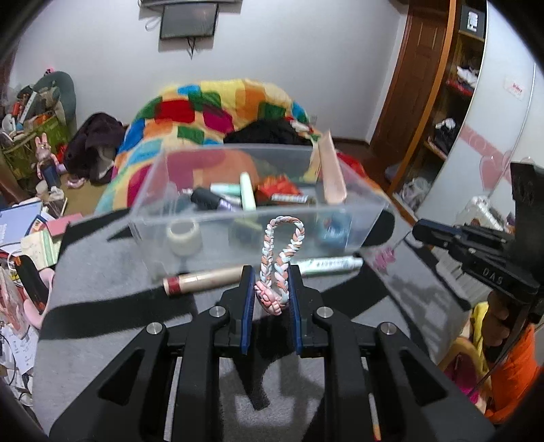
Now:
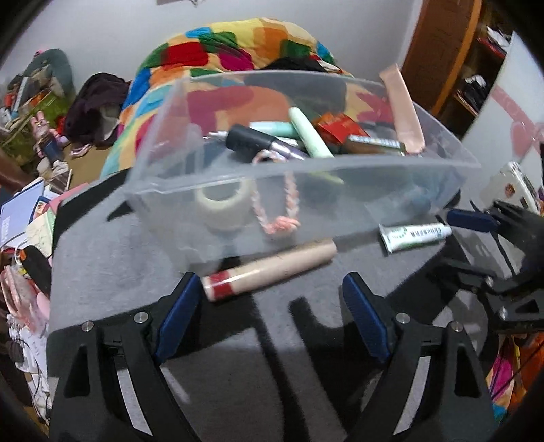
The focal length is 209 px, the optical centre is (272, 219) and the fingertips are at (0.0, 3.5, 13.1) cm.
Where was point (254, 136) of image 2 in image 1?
[208, 196]
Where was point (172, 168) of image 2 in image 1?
[155, 211]
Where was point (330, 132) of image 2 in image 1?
[264, 192]
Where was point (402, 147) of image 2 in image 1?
[308, 201]
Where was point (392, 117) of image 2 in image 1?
[322, 176]
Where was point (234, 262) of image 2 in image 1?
[184, 274]
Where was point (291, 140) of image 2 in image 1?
[236, 198]
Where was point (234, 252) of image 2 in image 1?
[186, 270]
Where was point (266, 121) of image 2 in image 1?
[223, 183]
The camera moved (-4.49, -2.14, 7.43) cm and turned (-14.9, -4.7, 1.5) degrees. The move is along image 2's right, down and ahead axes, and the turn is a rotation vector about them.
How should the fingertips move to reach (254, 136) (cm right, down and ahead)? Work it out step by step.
In image 1: (208, 196)
Lens distortion: small
Without the rotation = (208, 196) rotated by (14.9, 4.7, -1.5) degrees = (222, 141)
Parallax in x = 222 - 254 = -32 px
Pixels from centre = 222 - 272 = -50 px
Depth = (focal length * move right - pixels from centre * move ahead) / parallax = (209 * (-4.49) - (-50) * 7.43) / (-32) = (-938.41 - (-371.5)) / (-32) = -566.91 / (-32) = 17.7 cm
Right of the camera ≈ -1.6 cm
Down from the camera ≈ -7.4 cm
Offset = (right, down, depth) - fingertips = (-1.6, -7.4, 17.7) - (0.0, 3.5, 13.1) = (-1.6, -10.9, 4.6) cm
Would the fingertips close on that exact spot? no
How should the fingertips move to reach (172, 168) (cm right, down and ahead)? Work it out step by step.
In image 1: (155, 211)
Lens distortion: too large to triangulate
Depth ≈ 11.8 cm
Right of the camera ≈ -6.2 cm
Down from the camera ≈ -3.2 cm
Offset = (right, down, depth) - fingertips = (-6.2, -3.2, 11.8) - (0.0, 3.5, 13.1) = (-6.2, -6.7, -1.3) cm
Would the fingertips close on that exact spot? no
